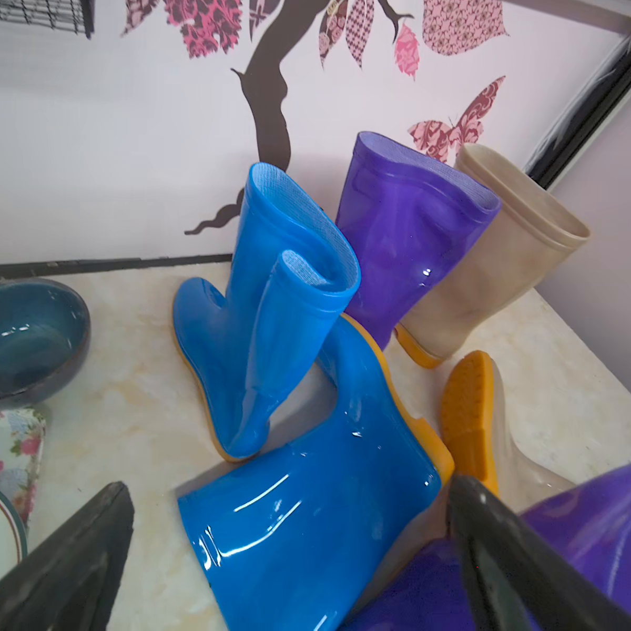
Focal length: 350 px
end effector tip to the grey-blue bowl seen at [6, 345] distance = 17.0 inches
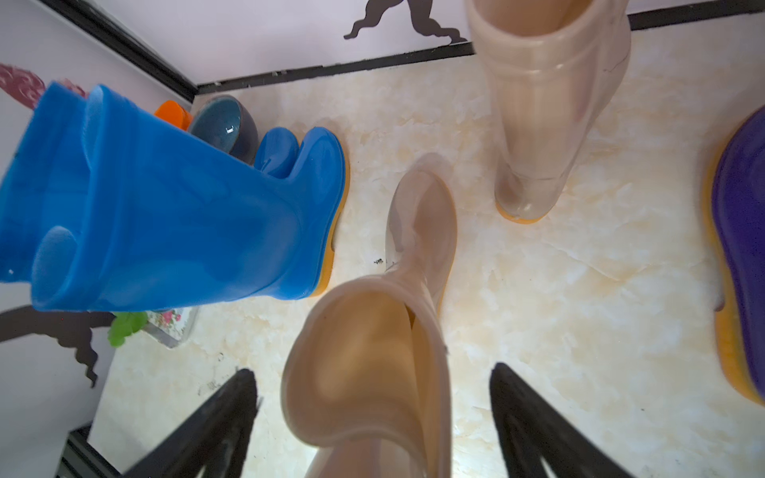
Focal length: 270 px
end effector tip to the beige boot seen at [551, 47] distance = 4.5 inches
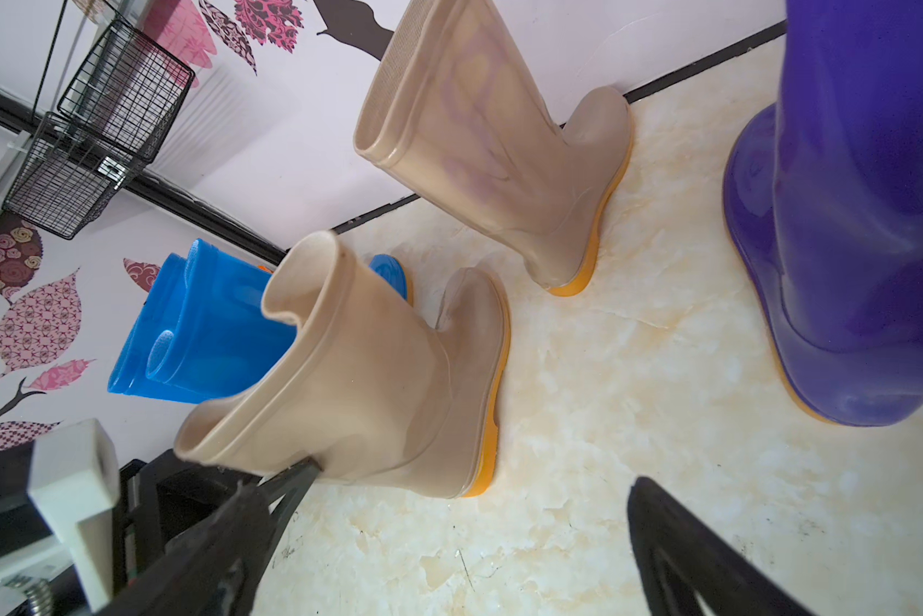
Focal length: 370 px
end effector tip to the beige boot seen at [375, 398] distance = 6.2 inches
